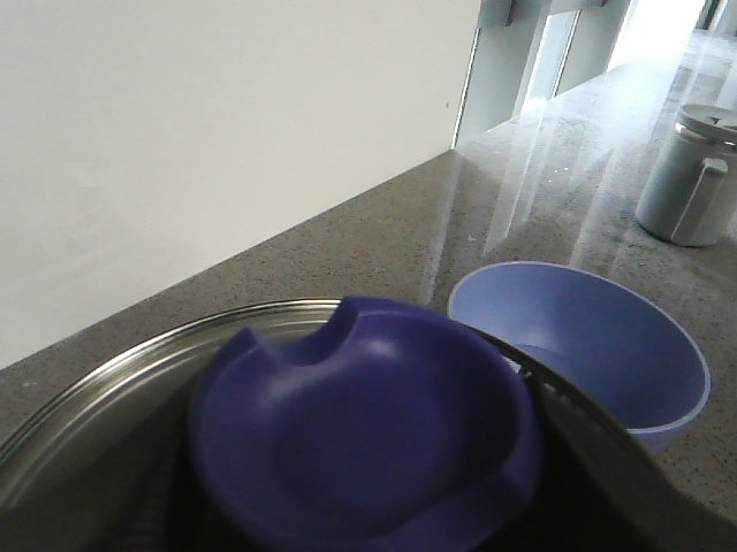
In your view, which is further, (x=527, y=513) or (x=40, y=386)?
(x=40, y=386)

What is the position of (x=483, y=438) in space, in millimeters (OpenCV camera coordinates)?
(19, 30, 93)

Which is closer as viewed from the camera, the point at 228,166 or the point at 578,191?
the point at 228,166

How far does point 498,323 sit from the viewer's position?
1.289 ft

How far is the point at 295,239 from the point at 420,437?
1.358 feet

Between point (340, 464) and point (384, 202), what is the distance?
1.631ft

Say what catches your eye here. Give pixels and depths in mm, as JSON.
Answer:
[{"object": "grey canister", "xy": [697, 173], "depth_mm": 542}]

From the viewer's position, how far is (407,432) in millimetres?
95

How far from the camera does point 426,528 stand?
0.253ft

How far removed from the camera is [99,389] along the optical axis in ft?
0.532

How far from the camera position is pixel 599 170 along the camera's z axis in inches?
28.92

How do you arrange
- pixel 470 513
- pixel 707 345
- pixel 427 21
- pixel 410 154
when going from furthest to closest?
1. pixel 410 154
2. pixel 427 21
3. pixel 707 345
4. pixel 470 513

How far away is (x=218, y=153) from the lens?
1.334 feet

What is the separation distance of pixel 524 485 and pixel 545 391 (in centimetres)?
1.8

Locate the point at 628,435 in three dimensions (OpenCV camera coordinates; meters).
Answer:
(0.060, 0.042, 0.133)

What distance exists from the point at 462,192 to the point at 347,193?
13.5 centimetres

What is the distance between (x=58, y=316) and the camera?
355 mm

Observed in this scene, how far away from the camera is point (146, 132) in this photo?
0.352m
